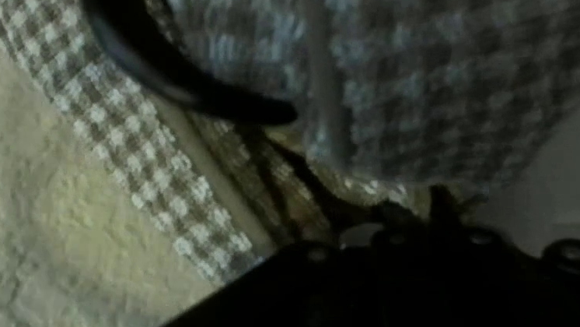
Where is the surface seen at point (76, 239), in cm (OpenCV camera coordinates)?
(-6.4, 2.3, 17.5)

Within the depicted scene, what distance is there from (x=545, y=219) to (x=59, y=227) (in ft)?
0.519

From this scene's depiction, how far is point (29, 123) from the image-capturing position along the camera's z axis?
187 mm

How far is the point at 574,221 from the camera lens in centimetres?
19.6

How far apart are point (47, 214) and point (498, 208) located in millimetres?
146

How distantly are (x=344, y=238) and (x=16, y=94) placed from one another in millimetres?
121

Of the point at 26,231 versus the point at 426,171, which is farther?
the point at 26,231

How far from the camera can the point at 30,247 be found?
0.562 feet

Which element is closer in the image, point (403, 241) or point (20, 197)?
point (403, 241)

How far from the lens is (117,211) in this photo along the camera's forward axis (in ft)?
0.594

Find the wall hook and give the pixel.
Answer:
[140,43]

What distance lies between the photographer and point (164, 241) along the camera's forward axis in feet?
0.591

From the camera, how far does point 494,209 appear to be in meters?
0.193

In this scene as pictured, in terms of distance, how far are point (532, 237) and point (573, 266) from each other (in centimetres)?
7.9

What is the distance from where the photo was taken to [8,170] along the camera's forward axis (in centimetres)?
18.0

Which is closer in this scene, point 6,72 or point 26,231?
point 26,231

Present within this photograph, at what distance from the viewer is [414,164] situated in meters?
0.115

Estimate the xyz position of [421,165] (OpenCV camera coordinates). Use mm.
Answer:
(27, 0, 116)
